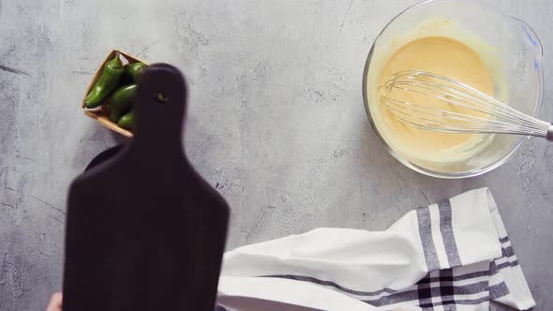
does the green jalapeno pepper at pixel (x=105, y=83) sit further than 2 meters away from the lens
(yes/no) No.
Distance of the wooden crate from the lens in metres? 1.28 meters or so.
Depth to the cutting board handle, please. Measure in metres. The depth is 0.89 meters.
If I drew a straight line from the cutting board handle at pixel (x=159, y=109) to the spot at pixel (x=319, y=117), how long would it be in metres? 0.47 meters or so.
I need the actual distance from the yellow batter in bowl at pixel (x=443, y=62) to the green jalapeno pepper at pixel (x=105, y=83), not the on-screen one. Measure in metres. 0.50 meters
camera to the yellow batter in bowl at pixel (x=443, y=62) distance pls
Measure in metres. Approximately 1.30 meters.
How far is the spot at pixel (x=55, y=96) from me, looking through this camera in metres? It's about 1.32 meters away.
